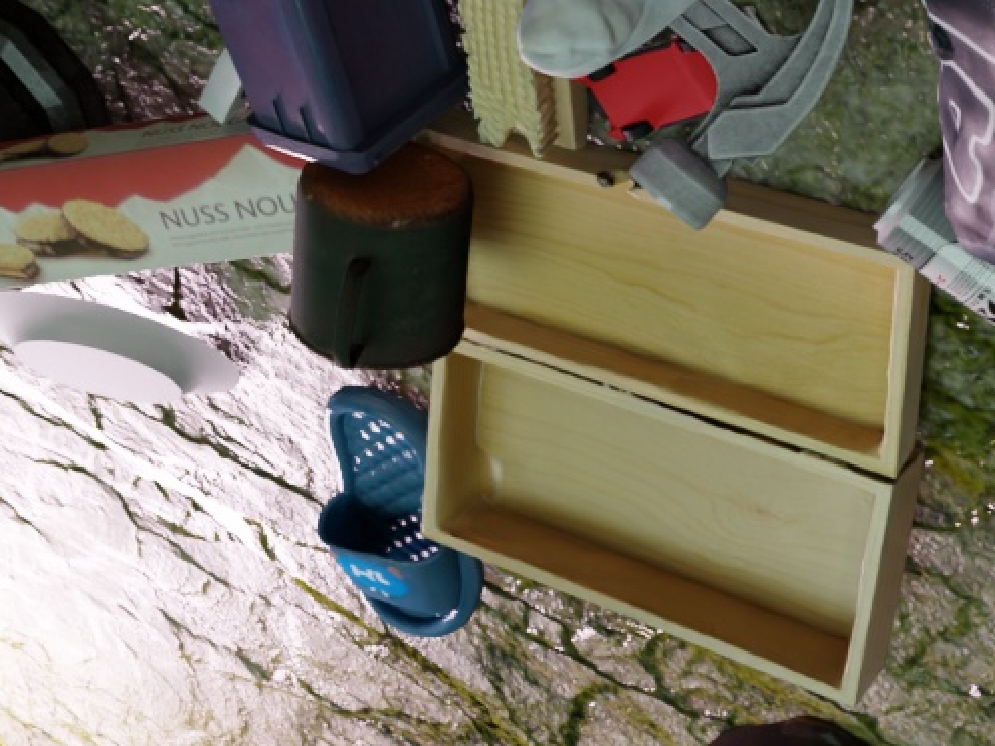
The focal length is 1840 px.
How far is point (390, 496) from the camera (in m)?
1.09
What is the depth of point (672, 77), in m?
0.77
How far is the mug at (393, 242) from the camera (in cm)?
84.9
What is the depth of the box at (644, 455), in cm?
88.9
